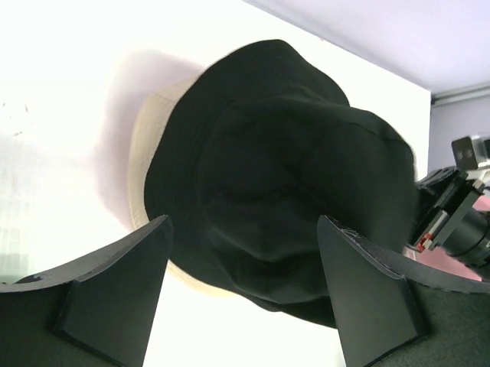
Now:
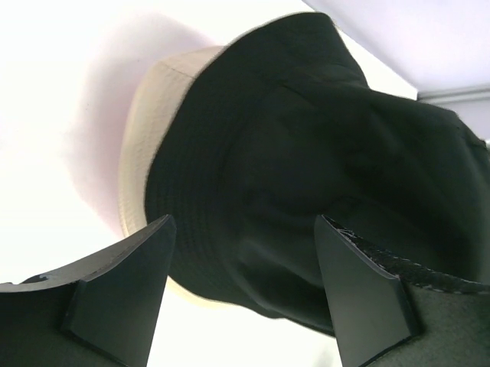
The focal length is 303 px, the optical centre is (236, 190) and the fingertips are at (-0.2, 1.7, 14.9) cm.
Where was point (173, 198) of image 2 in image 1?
[163, 202]
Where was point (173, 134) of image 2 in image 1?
[159, 148]
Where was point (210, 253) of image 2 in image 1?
[194, 242]
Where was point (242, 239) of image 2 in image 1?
[209, 227]
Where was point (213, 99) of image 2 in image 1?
[187, 117]
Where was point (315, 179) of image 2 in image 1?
[263, 175]
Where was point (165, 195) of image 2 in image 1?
[158, 199]
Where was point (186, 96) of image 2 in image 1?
[169, 119]
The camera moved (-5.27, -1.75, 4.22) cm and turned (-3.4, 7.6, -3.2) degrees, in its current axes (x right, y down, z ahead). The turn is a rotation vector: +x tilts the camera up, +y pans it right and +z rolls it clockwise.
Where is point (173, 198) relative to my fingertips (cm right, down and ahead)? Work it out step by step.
Same point in image 1: (163, 202)
Lens distortion: small
Without the rotation = (163, 202) rotated by (3.4, -7.6, 3.2) degrees = (119, 179)
Parallax in x = 119 - 173 = -54 px
Pixels from centre = 119 - 236 = -117 px
Depth = (focal length * move right - pixels from centre * move ahead) / parallax = (303 * (-5.27) - (-117) * 4.22) / (-54) = (-1596.81 - (-493.74)) / (-54) = -1103.07 / (-54) = 20.4 cm
Right of the camera = (x - centre x) * depth / focal length = (173 - 236) * 20.4 / 303 = -4.2 cm
Down from the camera = (y - centre y) * depth / focal length = (198 - 190) * 20.4 / 303 = 0.5 cm
Offset = (right, down, depth) - fingertips = (-4.2, 0.5, 20.4) - (-0.2, 1.7, 14.9) = (-4.0, -1.2, 5.5) cm
Between the fingers? no
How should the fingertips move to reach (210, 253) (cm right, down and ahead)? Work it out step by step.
Same point in image 1: (194, 242)
Lens distortion: small
Without the rotation = (194, 242) rotated by (3.4, -7.6, 3.2) degrees = (150, 221)
Parallax in x = 150 - 210 = -60 px
Pixels from centre = 150 - 236 = -86 px
Depth = (focal length * move right - pixels from centre * move ahead) / parallax = (303 * (-5.27) - (-86) * 4.22) / (-60) = (-1596.81 - (-362.92)) / (-60) = -1233.89 / (-60) = 20.6 cm
Right of the camera = (x - centre x) * depth / focal length = (210 - 236) * 20.6 / 303 = -1.8 cm
Down from the camera = (y - centre y) * depth / focal length = (253 - 190) * 20.6 / 303 = 4.3 cm
Offset = (right, down, depth) - fingertips = (-1.8, 4.3, 20.6) - (-0.2, 1.7, 14.9) = (-1.6, 2.6, 5.7) cm
Between the fingers? no
